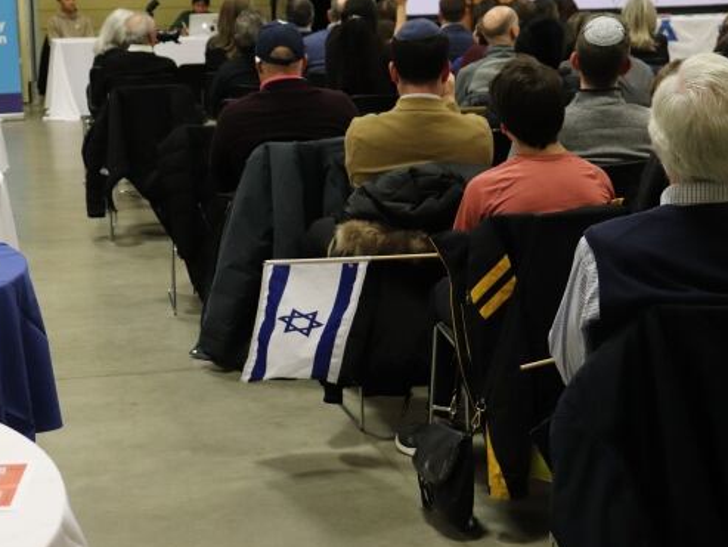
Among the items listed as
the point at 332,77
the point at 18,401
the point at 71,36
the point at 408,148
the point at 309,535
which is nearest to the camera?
the point at 18,401

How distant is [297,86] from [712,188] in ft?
9.50

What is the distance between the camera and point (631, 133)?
160 inches

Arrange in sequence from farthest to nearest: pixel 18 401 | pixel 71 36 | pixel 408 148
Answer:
1. pixel 71 36
2. pixel 408 148
3. pixel 18 401

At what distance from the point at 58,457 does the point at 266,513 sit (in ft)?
2.52

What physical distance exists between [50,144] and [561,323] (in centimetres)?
931

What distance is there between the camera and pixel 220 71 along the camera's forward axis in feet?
23.0

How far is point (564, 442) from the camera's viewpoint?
6.77 feet

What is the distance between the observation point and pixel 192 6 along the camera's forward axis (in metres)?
14.8

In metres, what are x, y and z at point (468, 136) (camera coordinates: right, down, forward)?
(0.31, -0.40, 3.97)

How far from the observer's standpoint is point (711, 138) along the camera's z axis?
2.15m

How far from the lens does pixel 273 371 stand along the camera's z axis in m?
3.59

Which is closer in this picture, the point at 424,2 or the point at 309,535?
the point at 309,535

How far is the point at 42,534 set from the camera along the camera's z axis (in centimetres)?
145

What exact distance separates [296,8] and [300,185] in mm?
4778

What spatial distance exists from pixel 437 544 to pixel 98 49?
231 inches

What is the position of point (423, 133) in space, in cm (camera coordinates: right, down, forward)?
(17, -41, 395)

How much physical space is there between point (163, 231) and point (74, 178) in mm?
2030

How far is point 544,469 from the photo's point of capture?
3.13 metres

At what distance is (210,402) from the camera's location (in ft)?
14.5

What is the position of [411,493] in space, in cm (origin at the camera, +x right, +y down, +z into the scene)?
(13, 59, 362)

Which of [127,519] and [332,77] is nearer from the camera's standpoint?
[127,519]
